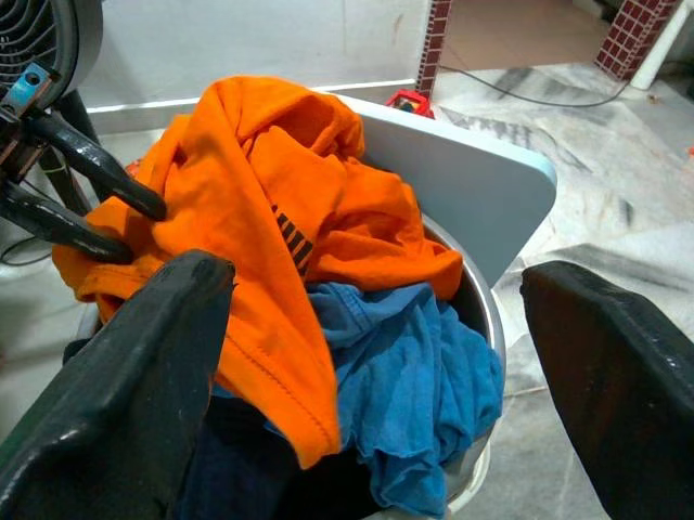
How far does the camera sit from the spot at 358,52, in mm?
Close to 1370 mm.
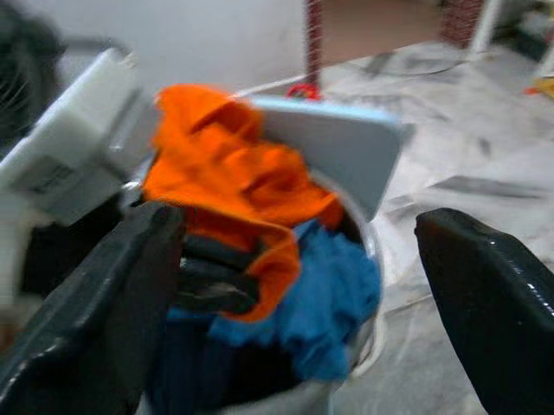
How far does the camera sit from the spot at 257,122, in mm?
Close to 350 mm.
